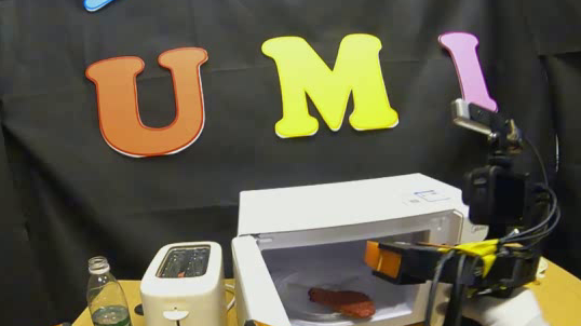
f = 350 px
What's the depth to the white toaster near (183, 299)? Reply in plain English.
Measured from the camera, the white toaster near (183, 299) is 426 millimeters away.
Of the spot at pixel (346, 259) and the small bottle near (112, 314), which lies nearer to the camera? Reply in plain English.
Looking at the spot at pixel (346, 259) and the small bottle near (112, 314), the camera sits closer to the small bottle near (112, 314).
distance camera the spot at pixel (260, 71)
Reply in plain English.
The photo places the spot at pixel (260, 71) at a depth of 834 millimeters.
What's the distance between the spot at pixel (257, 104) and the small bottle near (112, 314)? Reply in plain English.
The real-world distance between the spot at pixel (257, 104) and the small bottle near (112, 314) is approximately 623 millimeters.
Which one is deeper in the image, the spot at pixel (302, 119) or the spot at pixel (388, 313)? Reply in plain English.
Of the spot at pixel (388, 313) and the spot at pixel (302, 119), the more distant from the viewpoint is the spot at pixel (302, 119).
